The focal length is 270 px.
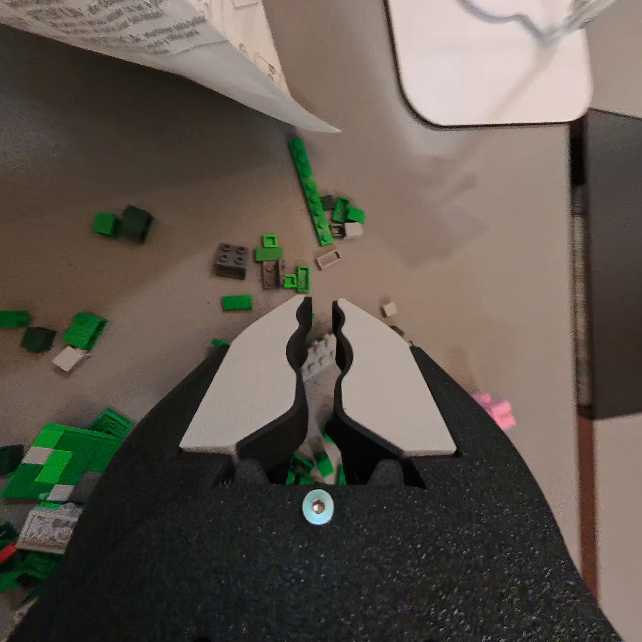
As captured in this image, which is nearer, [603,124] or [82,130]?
[82,130]

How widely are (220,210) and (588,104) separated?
0.31 m

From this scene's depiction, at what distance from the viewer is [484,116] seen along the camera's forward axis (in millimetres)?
192

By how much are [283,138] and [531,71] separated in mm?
199

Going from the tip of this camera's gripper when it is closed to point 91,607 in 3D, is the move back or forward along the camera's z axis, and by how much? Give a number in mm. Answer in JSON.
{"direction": "back", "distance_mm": 105}

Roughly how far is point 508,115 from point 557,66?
64mm

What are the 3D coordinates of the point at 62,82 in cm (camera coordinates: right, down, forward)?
(-13.0, -12.0, 13.5)

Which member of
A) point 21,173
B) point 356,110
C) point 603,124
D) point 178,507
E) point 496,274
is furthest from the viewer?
point 603,124

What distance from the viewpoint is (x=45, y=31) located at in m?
0.08

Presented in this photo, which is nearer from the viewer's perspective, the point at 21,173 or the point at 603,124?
the point at 21,173

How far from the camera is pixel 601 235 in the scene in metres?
0.22

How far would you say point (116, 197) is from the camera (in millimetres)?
142

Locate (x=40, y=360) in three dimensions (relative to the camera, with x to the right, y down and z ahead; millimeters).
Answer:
(-140, 20, 134)

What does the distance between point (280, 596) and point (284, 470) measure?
0.12 meters

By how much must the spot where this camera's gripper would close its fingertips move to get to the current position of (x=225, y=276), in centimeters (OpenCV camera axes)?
(-5.5, -1.6, 1.1)

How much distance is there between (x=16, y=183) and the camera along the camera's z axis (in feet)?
0.43

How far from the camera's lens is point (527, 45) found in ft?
0.66

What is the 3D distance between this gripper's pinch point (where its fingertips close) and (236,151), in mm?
101

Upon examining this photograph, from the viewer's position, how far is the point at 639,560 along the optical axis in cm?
23.3

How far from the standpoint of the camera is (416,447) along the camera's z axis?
6.3 cm

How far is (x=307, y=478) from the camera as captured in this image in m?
0.16

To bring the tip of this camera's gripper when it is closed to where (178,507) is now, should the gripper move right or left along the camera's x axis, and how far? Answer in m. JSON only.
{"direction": "left", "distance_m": 0.026}

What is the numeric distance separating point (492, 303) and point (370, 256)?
0.10 meters

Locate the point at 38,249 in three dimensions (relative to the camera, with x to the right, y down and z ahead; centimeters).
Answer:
(-14.0, -3.5, 13.4)

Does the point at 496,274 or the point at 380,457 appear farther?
the point at 496,274

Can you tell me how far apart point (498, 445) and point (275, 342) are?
0.229 feet

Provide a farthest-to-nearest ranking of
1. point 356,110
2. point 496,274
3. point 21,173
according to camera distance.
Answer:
point 496,274 > point 356,110 > point 21,173
